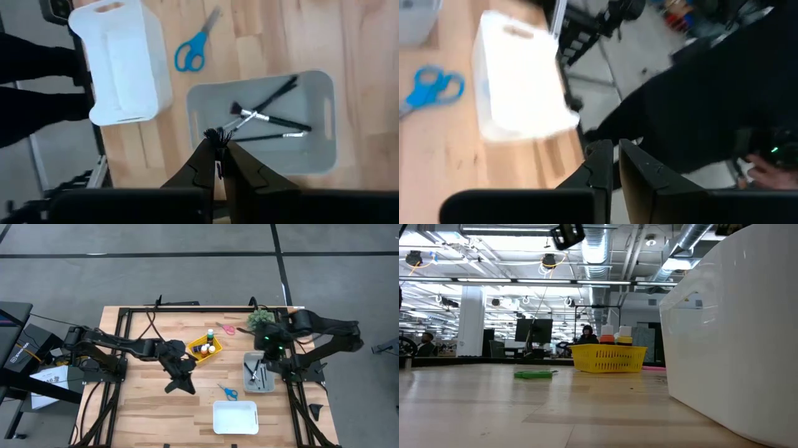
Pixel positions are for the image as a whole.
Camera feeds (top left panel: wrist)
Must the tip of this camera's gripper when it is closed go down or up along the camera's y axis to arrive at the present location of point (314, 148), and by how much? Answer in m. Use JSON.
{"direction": "down", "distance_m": 0.038}

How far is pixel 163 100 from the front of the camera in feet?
1.11

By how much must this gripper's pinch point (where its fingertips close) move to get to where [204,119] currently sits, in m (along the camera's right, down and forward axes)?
(-0.001, -0.007, 0.268)

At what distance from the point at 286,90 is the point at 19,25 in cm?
203.0

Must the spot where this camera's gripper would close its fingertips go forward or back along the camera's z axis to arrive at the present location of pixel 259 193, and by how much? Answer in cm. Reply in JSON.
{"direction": "back", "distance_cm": 5.4}

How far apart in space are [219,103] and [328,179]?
0.23 meters

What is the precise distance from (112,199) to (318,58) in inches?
14.21

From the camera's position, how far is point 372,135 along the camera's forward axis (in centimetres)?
31.2

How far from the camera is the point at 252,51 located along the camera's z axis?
1.116 ft

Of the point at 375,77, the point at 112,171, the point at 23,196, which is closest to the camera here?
the point at 375,77

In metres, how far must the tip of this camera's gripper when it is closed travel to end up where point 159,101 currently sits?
0.23

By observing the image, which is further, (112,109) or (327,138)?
(112,109)

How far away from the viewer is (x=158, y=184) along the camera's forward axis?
1.417 ft

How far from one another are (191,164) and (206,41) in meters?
0.32

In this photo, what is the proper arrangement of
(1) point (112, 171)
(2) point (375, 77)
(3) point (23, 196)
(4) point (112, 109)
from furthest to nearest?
(3) point (23, 196), (1) point (112, 171), (4) point (112, 109), (2) point (375, 77)

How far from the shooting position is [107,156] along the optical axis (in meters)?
0.46

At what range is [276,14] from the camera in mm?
322

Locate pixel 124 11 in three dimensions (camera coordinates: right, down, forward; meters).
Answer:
(-0.129, -0.175, 0.344)

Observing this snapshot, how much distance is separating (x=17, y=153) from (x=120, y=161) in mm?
2031

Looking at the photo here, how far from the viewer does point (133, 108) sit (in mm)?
412

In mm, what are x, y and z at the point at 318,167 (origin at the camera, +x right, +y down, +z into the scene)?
(162, 74, 272)

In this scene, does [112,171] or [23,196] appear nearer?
[112,171]

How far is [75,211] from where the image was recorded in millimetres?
35

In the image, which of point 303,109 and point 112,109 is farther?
point 112,109

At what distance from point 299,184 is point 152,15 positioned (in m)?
0.39

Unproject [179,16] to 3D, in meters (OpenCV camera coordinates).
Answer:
(-0.037, -0.174, 0.364)

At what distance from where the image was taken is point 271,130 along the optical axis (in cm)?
34.8
